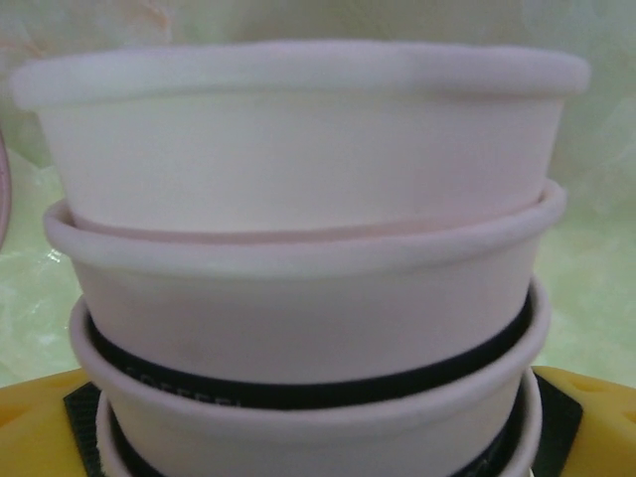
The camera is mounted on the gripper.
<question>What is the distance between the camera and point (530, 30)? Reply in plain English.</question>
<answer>Relative to the camera, point (530, 30) sits at a depth of 12 centimetres.</answer>
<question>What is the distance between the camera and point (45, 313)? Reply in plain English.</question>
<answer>Relative to the camera, point (45, 313) sits at a depth of 13 centimetres.</answer>
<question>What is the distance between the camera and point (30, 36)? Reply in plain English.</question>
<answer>Relative to the camera, point (30, 36) sits at a depth of 12 centimetres.</answer>
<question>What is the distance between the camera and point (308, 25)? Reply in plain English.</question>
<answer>Relative to the camera, point (308, 25) sits at a depth of 12 centimetres.</answer>
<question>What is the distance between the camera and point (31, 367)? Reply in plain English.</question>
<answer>Relative to the camera, point (31, 367) sits at a depth of 14 centimetres.</answer>
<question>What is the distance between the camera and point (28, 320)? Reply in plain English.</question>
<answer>Relative to the camera, point (28, 320) sits at a depth of 13 centimetres.</answer>
